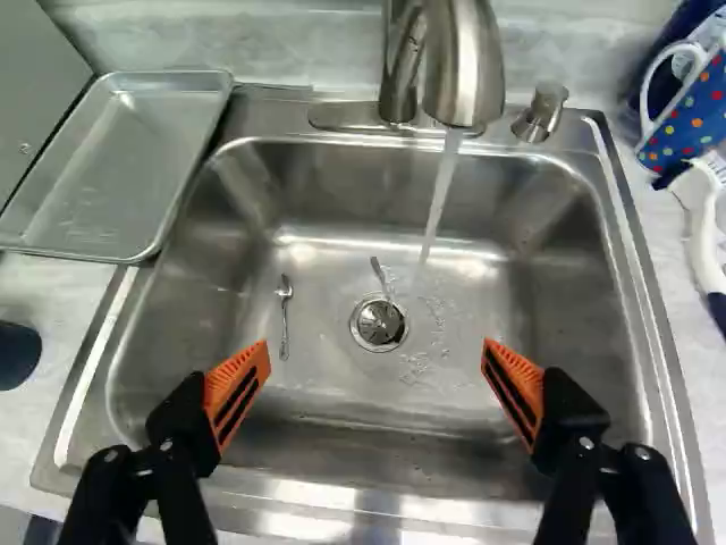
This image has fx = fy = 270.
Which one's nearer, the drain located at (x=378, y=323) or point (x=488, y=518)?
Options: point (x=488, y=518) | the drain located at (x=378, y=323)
point (x=488, y=518)
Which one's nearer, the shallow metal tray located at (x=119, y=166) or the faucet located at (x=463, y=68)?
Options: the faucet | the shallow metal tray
the faucet
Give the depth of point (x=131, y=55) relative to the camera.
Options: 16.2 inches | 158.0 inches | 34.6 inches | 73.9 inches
16.2 inches
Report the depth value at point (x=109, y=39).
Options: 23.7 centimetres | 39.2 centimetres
39.2 centimetres
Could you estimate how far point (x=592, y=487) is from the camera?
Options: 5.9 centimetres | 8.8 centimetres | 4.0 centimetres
8.8 centimetres
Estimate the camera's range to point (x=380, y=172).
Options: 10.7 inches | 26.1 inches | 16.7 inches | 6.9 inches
16.7 inches
